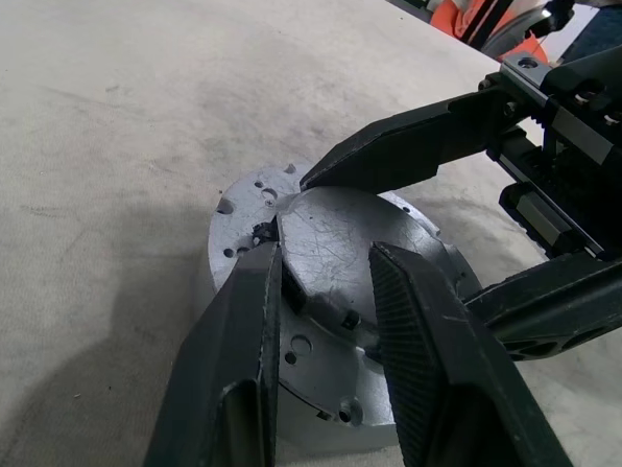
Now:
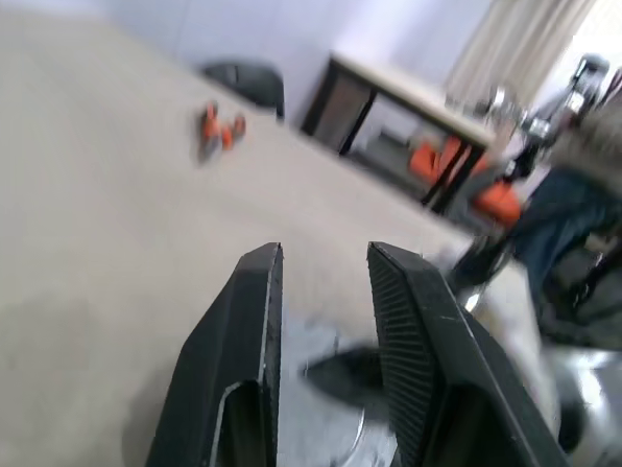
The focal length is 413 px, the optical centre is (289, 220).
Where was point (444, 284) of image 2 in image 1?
on the gripper
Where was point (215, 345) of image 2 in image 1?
on the gripper
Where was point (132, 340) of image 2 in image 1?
[51, 138]
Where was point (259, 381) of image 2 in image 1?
on the gripper
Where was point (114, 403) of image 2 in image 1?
[19, 210]
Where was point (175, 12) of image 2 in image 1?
out of view
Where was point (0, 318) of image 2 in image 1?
out of view
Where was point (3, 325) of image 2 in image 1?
out of view
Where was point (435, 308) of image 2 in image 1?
on the gripper
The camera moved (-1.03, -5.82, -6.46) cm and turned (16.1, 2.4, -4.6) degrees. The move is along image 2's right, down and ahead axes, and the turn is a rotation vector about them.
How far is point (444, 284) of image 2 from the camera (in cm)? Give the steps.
Match in image 1: it moves with the camera, so can't triangulate
Depth by eye ≈ 7.3 cm
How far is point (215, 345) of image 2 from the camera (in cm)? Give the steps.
Match in image 1: it moves with the camera, so can't triangulate
Depth by eye ≈ 6.4 cm
